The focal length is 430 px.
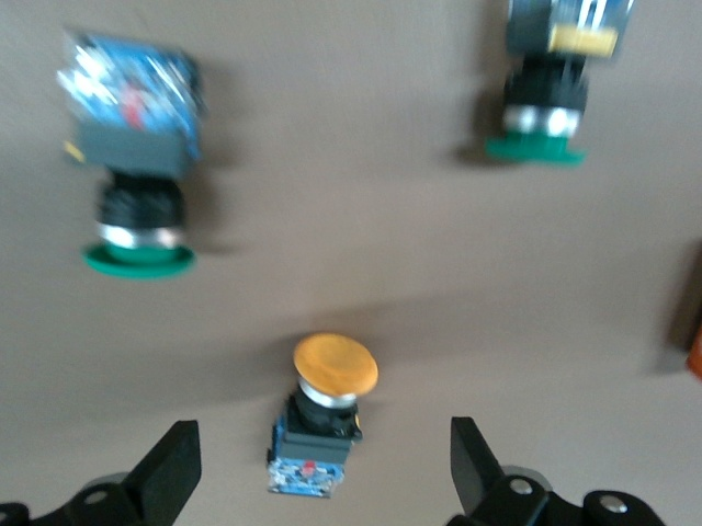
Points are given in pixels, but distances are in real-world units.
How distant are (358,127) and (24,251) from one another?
0.474 feet

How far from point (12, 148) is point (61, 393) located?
0.11m

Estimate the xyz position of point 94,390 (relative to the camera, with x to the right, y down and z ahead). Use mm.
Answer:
(-122, 58, 198)

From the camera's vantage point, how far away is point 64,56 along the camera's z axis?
14.9 centimetres

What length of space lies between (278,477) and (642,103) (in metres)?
0.24

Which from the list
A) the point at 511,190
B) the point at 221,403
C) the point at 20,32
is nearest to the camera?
the point at 20,32

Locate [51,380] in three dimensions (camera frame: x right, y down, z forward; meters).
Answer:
(-0.139, 0.052, 0.193)

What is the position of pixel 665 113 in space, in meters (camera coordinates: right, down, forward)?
(0.139, -0.069, 0.188)

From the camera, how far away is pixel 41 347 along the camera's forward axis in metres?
0.19

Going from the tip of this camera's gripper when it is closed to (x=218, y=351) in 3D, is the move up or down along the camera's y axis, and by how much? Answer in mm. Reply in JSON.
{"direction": "up", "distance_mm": 23}

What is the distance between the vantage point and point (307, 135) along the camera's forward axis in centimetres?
17.0

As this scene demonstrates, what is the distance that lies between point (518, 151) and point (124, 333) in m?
0.18

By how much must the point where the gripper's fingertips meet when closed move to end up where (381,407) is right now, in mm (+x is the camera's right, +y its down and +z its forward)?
(25, 13, 64)

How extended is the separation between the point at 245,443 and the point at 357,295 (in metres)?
0.10

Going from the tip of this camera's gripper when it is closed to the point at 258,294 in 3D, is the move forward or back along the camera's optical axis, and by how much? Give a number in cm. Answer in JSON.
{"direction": "forward", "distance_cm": 2.9}

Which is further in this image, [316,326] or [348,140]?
[316,326]

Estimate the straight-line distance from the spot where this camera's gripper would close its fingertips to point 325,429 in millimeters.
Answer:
35

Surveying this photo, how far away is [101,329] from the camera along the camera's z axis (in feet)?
0.62

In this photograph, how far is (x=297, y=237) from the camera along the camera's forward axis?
18.5 centimetres

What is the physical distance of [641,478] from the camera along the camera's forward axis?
282 mm

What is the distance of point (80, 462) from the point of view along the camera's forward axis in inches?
8.34

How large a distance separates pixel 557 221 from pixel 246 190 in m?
0.14

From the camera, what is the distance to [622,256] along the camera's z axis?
0.701 ft

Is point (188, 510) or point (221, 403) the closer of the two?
point (221, 403)

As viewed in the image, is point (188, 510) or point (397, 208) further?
point (188, 510)

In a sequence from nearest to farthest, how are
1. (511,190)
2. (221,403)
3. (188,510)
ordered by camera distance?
(511,190) < (221,403) < (188,510)

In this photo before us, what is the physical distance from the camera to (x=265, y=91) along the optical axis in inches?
6.36
